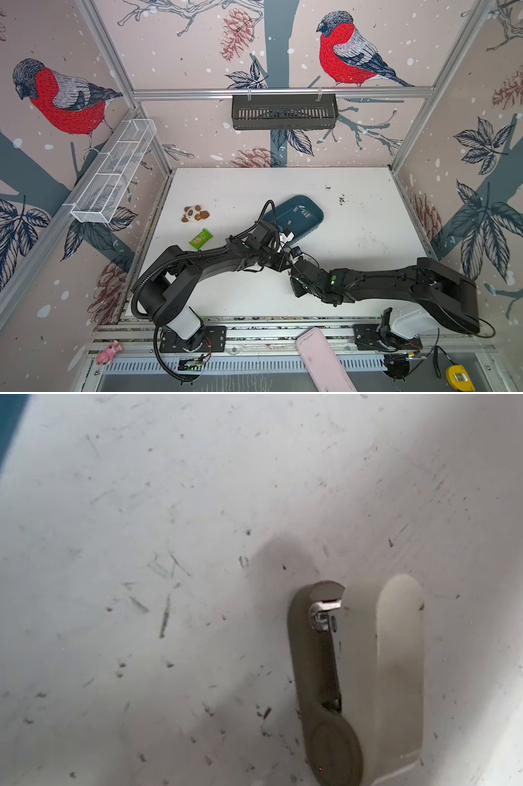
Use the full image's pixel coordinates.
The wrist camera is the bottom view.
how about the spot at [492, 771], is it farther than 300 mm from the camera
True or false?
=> False.
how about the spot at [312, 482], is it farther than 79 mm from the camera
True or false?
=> True.
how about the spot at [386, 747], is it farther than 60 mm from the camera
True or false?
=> True.
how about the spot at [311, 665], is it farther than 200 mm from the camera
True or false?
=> False.
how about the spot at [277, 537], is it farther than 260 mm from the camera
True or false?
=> False.
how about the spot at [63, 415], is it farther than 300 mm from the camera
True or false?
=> False.
